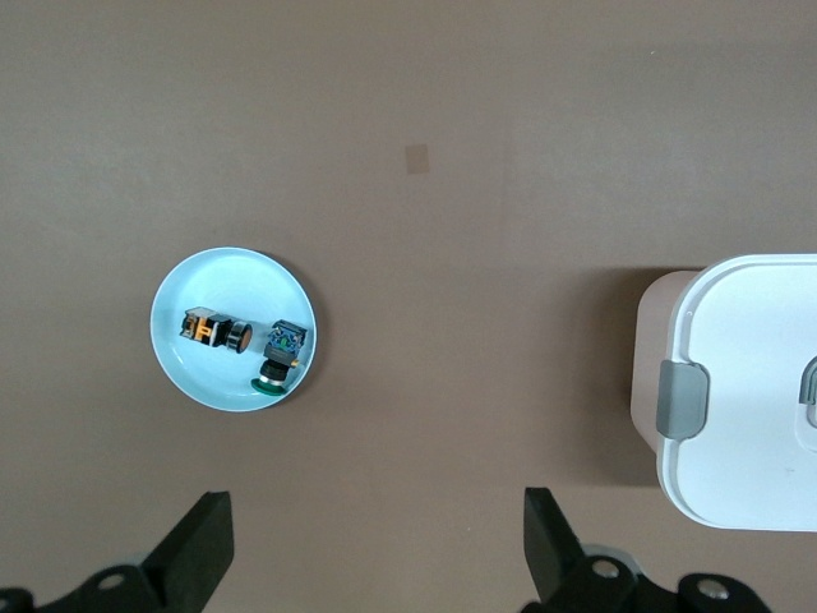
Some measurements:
If the gripper and the blue-green switch at (281, 351) were listed in the camera's left-to-right order, would the blue-green switch at (281, 351) come last? no
With x growing to the right, is centre_x minus the plate at (220, 285)'s x less than zero? no
